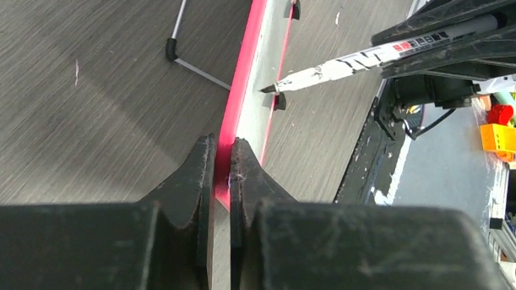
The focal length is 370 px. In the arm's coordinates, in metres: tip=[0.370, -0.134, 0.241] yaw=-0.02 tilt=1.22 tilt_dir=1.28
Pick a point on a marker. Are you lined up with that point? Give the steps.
Marker: at (366, 60)
Spot straight below the gripper: (76, 173)
Error right in the picture ≈ 0.067 m
Error up in the picture ≈ 0.043 m
Picture right, in the arm's axes = (cos(yaw), sin(yaw)) = (cos(-0.02), sin(-0.02)) = (1.000, -0.020)
Picture up, in the arm's axes = (-sin(yaw), cos(yaw)) = (0.020, 1.000)
Move = error right × picture right + error up × picture up = 0.067 × (1.000, -0.020) + 0.043 × (0.020, 1.000) = (0.068, 0.042) m
New position = tip + move = (0.370, -0.134) + (0.068, 0.042) = (0.438, -0.092) m
Length of the move = √(0.068² + 0.042²) = 0.080 m
Lined up (within 0.02 m)? 0.080 ≥ 0.02, so no
